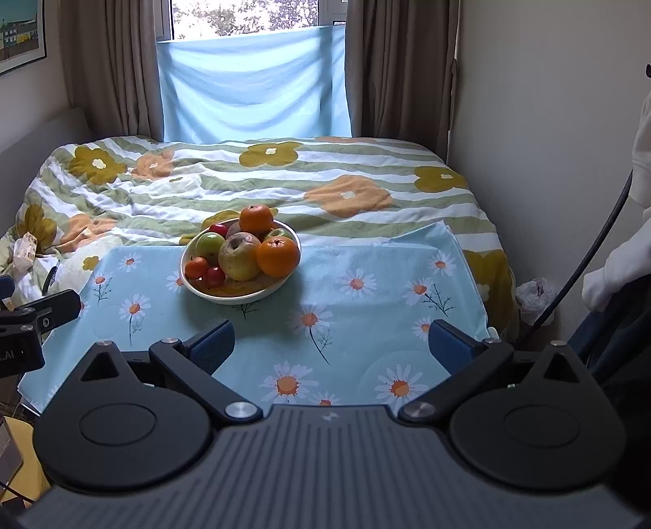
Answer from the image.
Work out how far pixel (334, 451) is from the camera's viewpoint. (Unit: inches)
2in.

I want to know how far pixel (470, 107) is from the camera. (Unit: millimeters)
1166mm.

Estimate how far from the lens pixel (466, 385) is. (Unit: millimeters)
64mm.

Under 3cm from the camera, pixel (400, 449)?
No.

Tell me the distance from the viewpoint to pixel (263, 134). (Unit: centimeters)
165cm.

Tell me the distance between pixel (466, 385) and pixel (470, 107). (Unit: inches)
57in.

